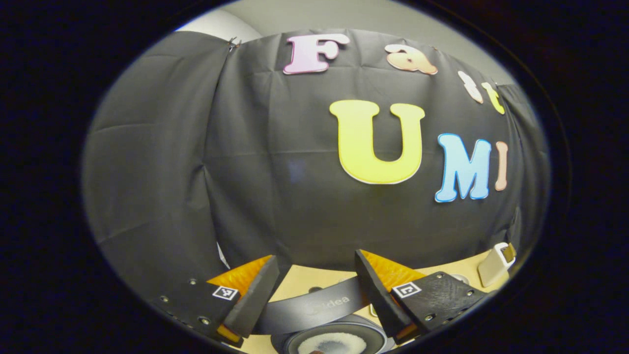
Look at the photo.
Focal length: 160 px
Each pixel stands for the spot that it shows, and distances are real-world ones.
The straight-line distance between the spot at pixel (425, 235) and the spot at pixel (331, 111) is 66.9 centimeters.
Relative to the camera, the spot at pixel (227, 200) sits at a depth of 56.2 centimeters.
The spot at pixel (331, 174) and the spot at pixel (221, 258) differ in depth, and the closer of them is the spot at pixel (331, 174).
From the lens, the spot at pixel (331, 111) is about 49.2 centimeters away.
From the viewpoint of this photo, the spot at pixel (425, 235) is 49.9 centimeters away.
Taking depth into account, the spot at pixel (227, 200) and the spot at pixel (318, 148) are 43.0 centimeters apart.
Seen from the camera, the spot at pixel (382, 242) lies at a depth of 52.7 centimeters.
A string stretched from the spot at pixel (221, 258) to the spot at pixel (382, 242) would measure 77.2 centimeters.
